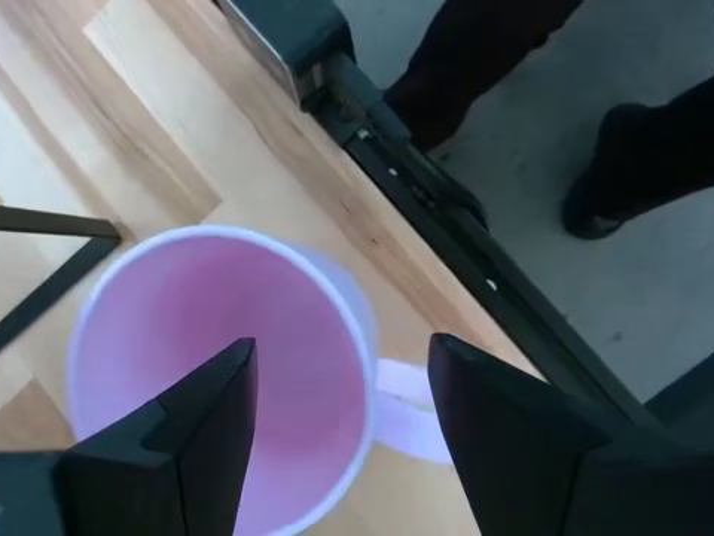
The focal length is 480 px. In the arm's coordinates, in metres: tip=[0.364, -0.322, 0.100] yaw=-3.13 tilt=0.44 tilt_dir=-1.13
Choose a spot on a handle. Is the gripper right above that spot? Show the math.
Handle: at (408, 432)
Spot straight below the gripper: (345, 352)
Gap right in the picture ≈ 0.015 m
Gap up in the picture ≈ -0.022 m
Picture right, in the arm's axes = (cos(yaw), sin(yaw)) = (cos(-3.13), sin(-3.13)) = (-1.000, -0.012)
Picture up, in the arm's axes = (-sin(yaw), cos(yaw)) = (0.012, -1.000)
Move = gap right × picture right + gap up × picture up = 0.015 × (-1.000, -0.012) + (-0.022) × (0.012, -1.000) = (-0.015, 0.022) m
Goal = tip + move = (0.364, -0.322) + (-0.015, 0.022) = (0.349, -0.300) m
Distance to move = √((-0.015)² + 0.022²) = 0.027 m
Lined up (within 0.02 m)? 0.027 ≥ 0.02, so no
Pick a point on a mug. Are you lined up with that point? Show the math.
Mug: at (210, 285)
Spot straight below the gripper: (345, 352)
Gap right in the picture ≈ -0.053 m
Gap up in the picture ≈ 0.019 m
Picture right, in the arm's axes = (cos(yaw), sin(yaw)) = (cos(-3.13), sin(-3.13)) = (-1.000, -0.012)
Picture up, in the arm's axes = (-sin(yaw), cos(yaw)) = (0.012, -1.000)
Move = gap right × picture right + gap up × picture up = -0.053 × (-1.000, -0.012) + 0.019 × (0.012, -1.000) = (0.053, -0.018) m
Goal = tip + move = (0.364, -0.322) + (0.053, -0.018) = (0.417, -0.340) m
Distance to move = √(0.053² + (-0.018)²) = 0.056 m
Lined up (within 0.02 m)? 0.056 ≥ 0.02, so no
